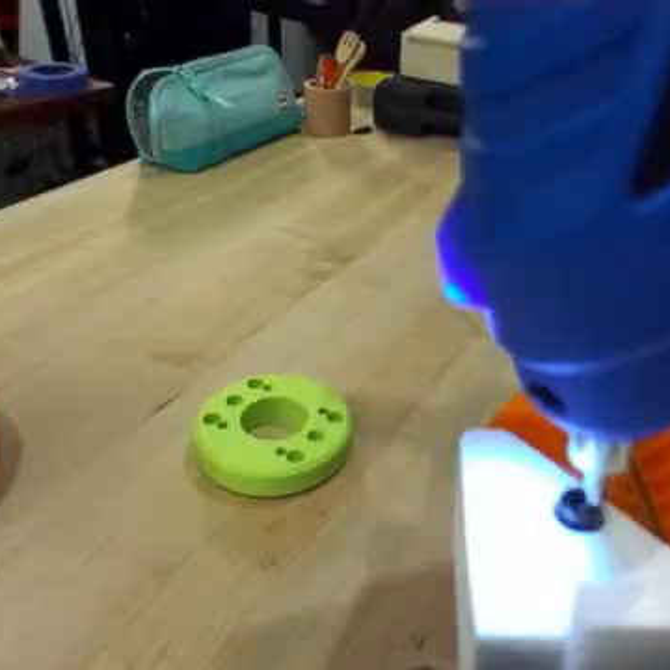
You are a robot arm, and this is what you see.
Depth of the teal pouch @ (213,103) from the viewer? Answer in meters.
0.725
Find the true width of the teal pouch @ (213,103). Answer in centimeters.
11.5
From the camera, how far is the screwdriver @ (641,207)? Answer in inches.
3.7
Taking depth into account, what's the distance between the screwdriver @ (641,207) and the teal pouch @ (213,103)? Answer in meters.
0.722
